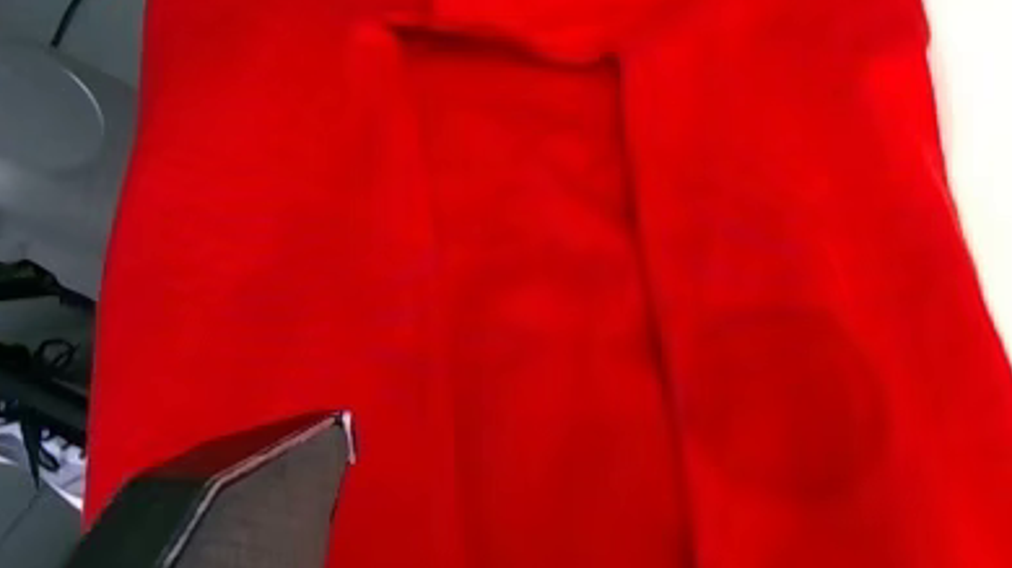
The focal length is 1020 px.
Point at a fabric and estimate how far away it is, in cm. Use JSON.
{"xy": [538, 167], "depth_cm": 22.2}
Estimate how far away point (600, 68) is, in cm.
23.7
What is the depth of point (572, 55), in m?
0.235
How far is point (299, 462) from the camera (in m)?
0.091
